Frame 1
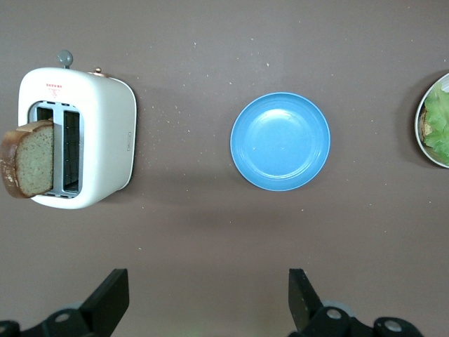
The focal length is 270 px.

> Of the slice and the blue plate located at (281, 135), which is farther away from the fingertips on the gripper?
the blue plate
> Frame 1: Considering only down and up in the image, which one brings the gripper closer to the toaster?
up
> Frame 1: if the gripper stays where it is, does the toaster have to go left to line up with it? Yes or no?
no
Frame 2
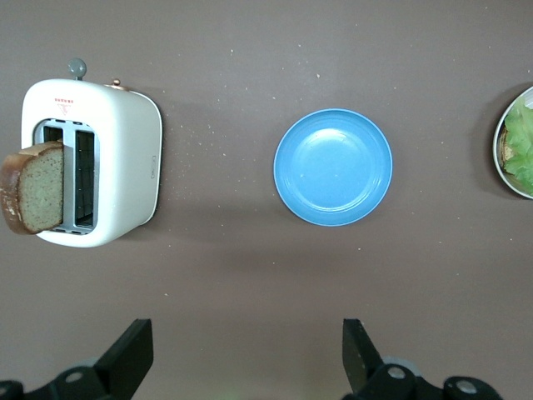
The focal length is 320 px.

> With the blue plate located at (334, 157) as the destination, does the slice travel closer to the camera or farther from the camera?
farther
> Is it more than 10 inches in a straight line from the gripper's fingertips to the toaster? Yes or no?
yes
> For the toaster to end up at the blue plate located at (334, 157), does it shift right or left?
right
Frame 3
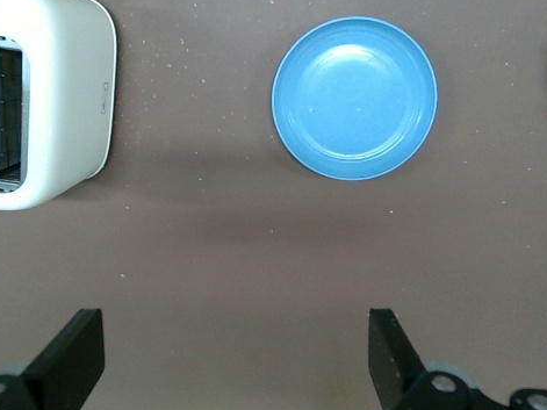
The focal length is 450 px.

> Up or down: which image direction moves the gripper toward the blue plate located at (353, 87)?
up
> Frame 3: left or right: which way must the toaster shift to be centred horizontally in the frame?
right
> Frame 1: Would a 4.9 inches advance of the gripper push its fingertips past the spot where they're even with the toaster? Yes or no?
no
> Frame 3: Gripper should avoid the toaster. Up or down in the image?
down
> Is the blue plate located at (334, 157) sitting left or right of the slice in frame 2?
right
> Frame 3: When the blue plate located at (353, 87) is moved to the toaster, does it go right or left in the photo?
left
